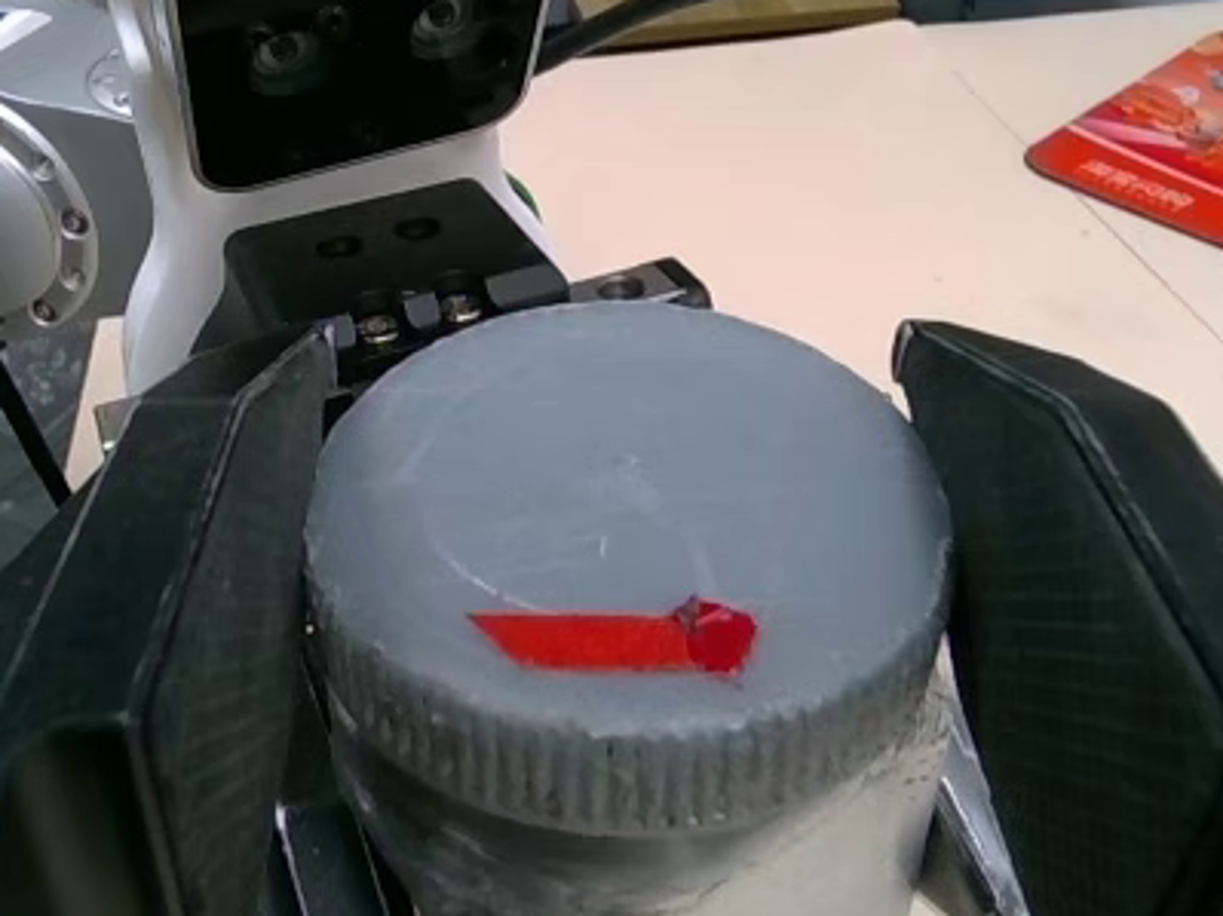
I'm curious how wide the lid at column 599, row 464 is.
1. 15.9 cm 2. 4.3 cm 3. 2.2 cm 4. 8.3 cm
2
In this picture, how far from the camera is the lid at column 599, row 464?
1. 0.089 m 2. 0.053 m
1
